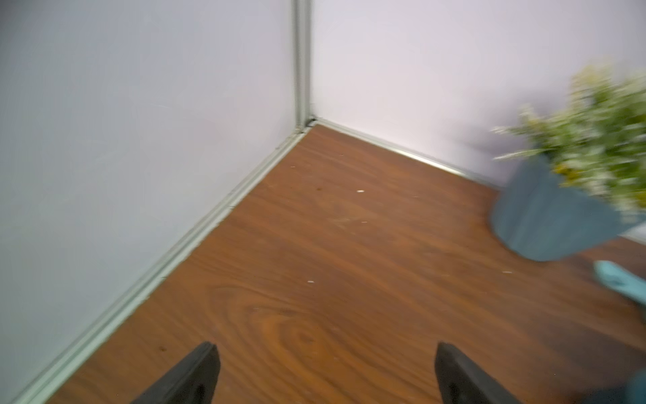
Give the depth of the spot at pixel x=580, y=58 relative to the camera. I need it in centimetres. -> about 30.4 cm
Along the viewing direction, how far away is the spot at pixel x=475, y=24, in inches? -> about 12.9 in
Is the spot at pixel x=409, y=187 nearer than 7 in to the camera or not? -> no
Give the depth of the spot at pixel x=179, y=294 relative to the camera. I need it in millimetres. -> about 269 mm
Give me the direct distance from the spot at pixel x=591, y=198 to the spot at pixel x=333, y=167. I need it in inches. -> about 12.8 in
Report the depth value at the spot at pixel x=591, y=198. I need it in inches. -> about 9.2 in
